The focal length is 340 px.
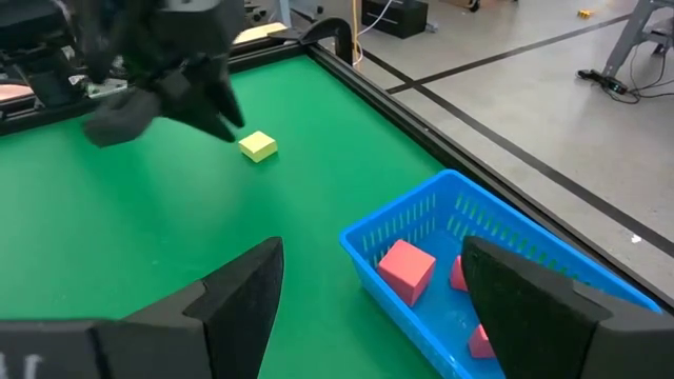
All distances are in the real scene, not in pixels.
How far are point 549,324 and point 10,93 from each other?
2.235 feet

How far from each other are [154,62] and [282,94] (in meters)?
0.234

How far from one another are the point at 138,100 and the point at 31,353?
0.820 feet

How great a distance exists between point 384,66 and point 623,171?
1.459 meters

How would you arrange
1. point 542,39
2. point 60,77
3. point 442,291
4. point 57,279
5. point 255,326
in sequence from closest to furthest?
point 255,326, point 442,291, point 57,279, point 60,77, point 542,39

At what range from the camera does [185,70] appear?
0.915 ft

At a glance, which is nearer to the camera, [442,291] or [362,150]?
[442,291]

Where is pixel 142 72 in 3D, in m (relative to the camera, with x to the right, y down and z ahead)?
(-0.153, -0.092, 0.261)

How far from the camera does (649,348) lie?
0.048 meters

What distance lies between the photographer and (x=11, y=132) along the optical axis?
43.6 cm

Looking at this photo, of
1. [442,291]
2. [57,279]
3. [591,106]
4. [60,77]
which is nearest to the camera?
[442,291]

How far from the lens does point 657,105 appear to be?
5.921 feet

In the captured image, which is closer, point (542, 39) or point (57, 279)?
point (57, 279)

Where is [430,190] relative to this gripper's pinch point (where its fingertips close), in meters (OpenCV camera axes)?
(0.059, -0.019, 0.148)

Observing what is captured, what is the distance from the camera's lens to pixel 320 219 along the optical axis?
31.4 cm

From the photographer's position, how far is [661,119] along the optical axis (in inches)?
67.37

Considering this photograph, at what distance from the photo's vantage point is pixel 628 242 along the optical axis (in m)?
1.196

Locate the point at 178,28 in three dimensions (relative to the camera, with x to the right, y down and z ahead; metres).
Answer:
(-0.119, -0.120, 0.248)

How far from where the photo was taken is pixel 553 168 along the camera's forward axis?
1.489 meters

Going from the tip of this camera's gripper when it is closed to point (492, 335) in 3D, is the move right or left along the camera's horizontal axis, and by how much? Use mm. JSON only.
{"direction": "right", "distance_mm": 29}

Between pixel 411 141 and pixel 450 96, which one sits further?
pixel 450 96

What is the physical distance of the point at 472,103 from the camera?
1899 mm

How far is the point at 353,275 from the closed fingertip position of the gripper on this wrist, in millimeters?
169

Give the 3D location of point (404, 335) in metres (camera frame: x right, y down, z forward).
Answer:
(0.046, 0.101, 0.235)

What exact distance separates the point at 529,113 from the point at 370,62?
107.8 cm

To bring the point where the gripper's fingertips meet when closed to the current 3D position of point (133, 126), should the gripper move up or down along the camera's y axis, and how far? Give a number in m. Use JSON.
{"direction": "up", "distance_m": 0.062}

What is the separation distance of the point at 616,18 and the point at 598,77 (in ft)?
3.955
